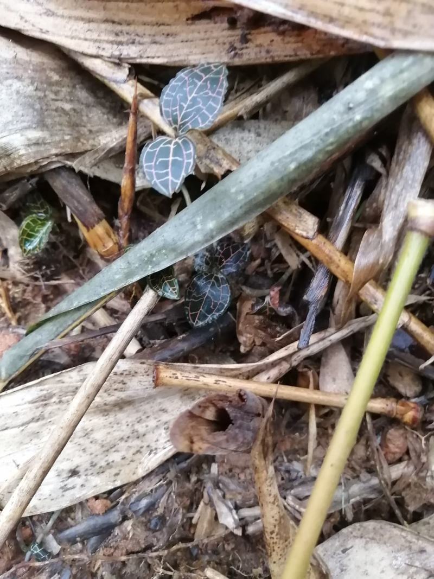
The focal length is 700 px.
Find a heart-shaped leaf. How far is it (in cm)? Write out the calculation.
Pixel: (194, 97)
Endpoints: (169, 123), (224, 66)
Size in the image = √((224 - 169)² + (123 - 66)²) = 79 px
True size ≈ 2.5 cm
Distance from the camera = focal length · true size / size in the image = 700 · 2.5 / 79 = 22.2 cm
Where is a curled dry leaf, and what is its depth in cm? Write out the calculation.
Pixel: (218, 425)
Endpoints: (171, 440), (265, 409)
Size in the image = √((265 - 171)² + (440 - 409)²) = 99 px
True size ≈ 3.0 cm
Distance from the camera = focal length · true size / size in the image = 700 · 3.0 / 99 = 21.2 cm
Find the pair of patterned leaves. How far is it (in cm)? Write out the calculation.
Pixel: (184, 116)
Endpoints: (156, 189), (209, 64)
Size in the image = √((209 - 156)² + (189 - 64)²) = 136 px
True size ≈ 4.3 cm
Distance from the camera = focal length · true size / size in the image = 700 · 4.3 / 136 = 22.1 cm
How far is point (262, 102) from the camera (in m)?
0.235
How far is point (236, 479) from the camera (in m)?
0.253
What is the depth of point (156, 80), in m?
0.244
